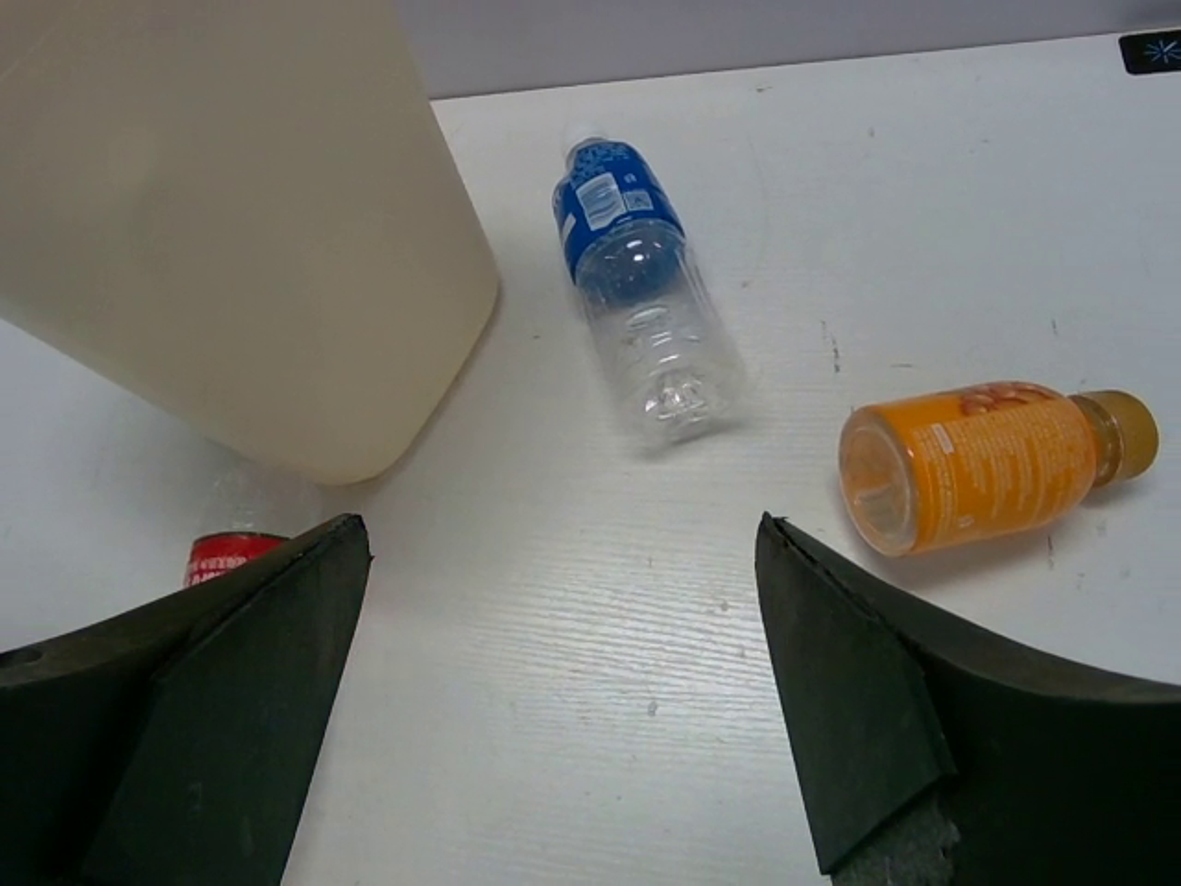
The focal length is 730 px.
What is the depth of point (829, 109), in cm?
44.8
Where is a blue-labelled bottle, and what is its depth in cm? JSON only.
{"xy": [670, 360], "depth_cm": 32.0}
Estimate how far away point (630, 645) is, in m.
0.336
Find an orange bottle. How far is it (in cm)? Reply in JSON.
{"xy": [978, 462], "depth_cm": 26.7}
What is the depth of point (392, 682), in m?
0.353
